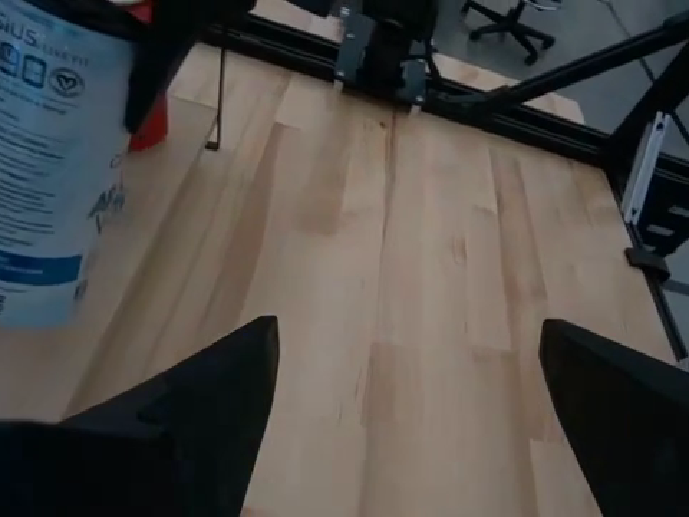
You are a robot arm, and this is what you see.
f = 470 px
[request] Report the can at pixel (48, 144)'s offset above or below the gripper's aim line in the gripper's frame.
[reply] 0.037 meters up
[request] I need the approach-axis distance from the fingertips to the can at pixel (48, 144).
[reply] 0.095 meters
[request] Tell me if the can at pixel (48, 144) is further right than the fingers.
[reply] no
